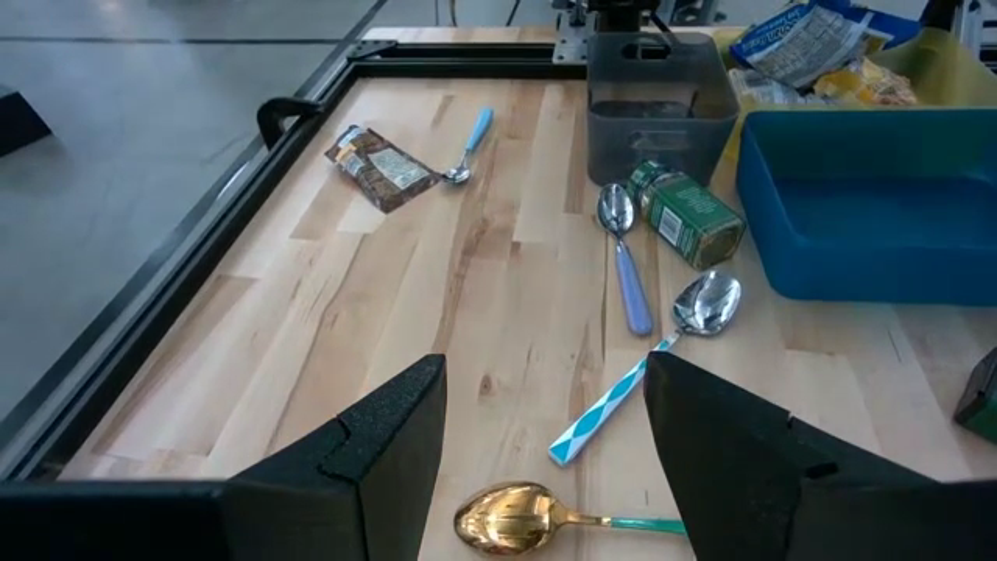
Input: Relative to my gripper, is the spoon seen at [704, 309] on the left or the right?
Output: right
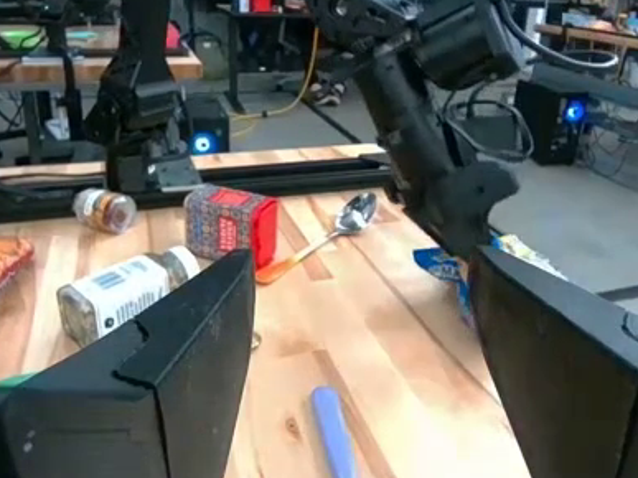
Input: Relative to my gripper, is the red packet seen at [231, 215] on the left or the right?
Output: left
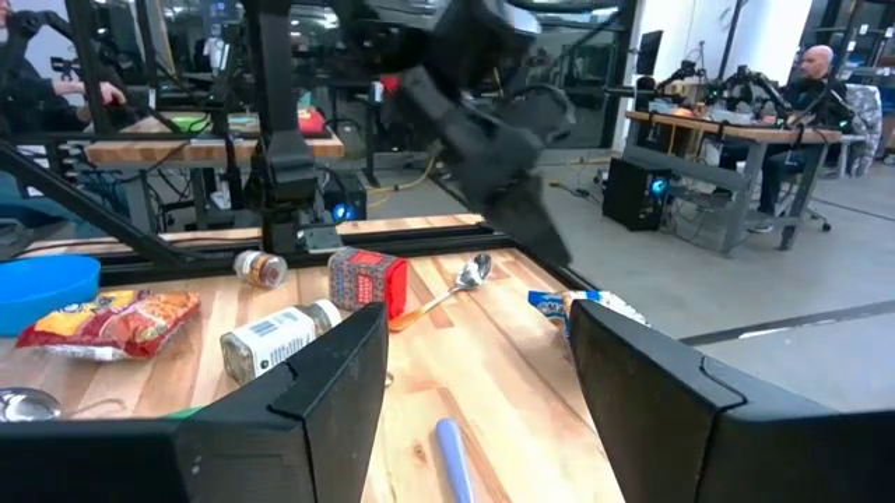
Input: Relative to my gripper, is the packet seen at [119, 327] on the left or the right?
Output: left
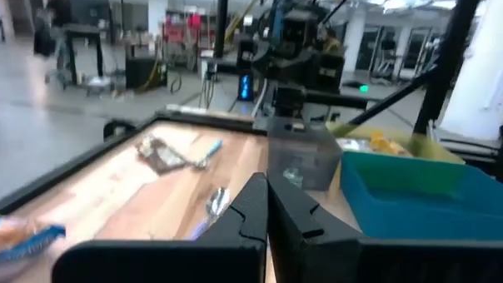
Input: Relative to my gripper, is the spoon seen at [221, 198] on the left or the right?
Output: left
